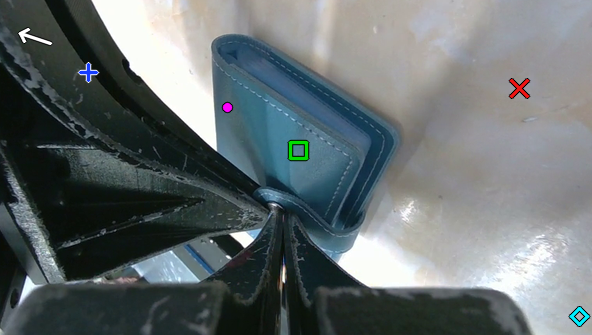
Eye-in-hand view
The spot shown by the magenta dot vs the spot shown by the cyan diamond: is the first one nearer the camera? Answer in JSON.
{"answer": false}
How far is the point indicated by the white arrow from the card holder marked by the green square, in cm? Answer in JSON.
{"answer_cm": 8.1}
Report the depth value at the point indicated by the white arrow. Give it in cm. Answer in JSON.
{"answer_cm": 6.0}
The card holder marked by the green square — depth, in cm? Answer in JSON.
{"answer_cm": 12.0}
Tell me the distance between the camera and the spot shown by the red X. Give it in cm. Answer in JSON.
{"answer_cm": 8.0}
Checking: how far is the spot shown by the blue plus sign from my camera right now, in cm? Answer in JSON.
{"answer_cm": 8.4}
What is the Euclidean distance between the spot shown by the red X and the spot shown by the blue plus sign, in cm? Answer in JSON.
{"answer_cm": 10.6}
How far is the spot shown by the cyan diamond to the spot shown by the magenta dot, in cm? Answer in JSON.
{"answer_cm": 13.6}
